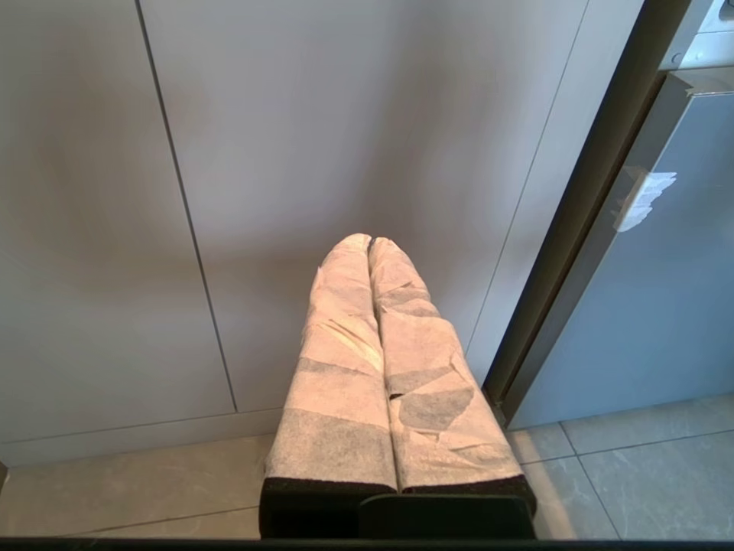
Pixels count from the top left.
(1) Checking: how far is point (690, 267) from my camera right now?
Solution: It's roughly 80.9cm from the lens.
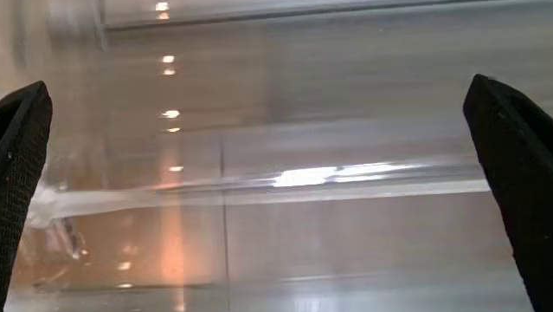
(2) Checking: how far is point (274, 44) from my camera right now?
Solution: It's roughly 29.3cm from the lens.
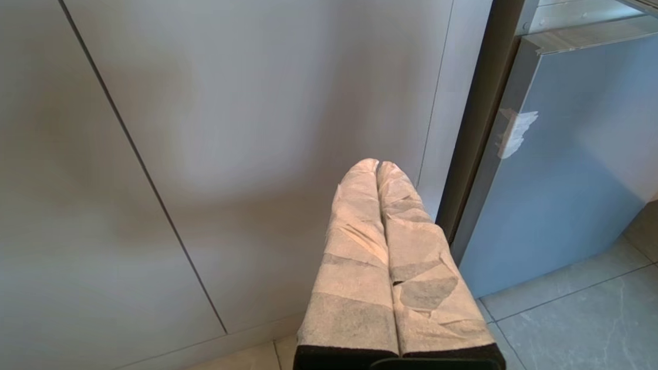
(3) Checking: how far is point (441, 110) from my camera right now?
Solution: It's roughly 65.0cm from the lens.
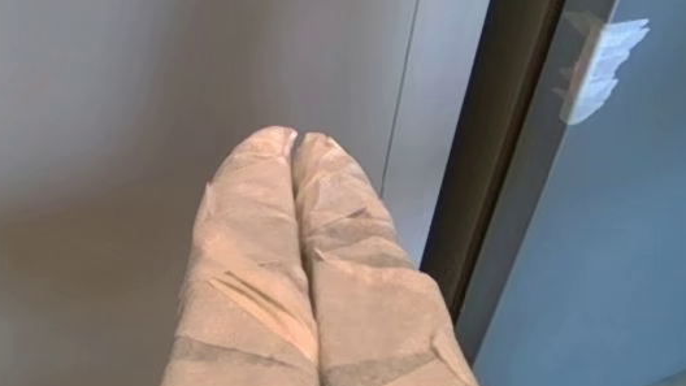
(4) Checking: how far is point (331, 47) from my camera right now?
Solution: It's roughly 63.8cm from the lens.
